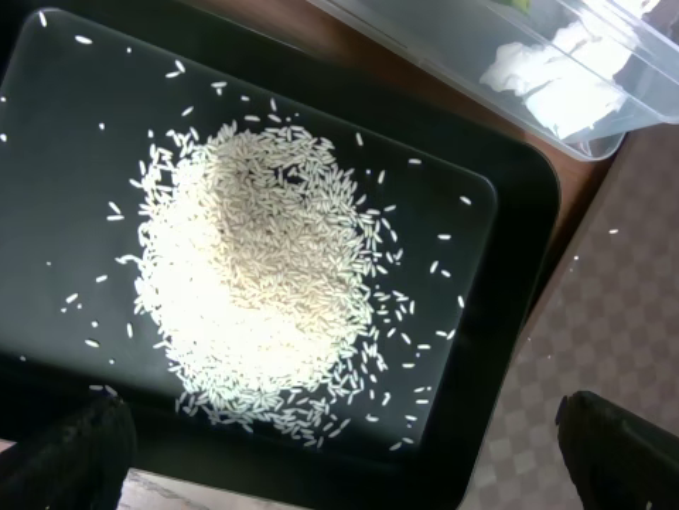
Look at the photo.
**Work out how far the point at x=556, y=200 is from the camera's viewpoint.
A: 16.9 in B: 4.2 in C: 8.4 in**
C

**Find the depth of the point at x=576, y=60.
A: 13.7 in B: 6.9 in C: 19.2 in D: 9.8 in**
B

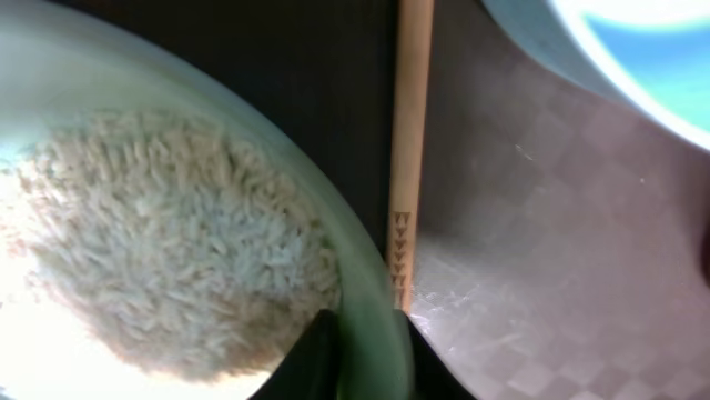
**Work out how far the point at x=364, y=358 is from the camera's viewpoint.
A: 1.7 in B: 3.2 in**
B

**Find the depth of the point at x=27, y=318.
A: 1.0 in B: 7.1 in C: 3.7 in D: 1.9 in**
C

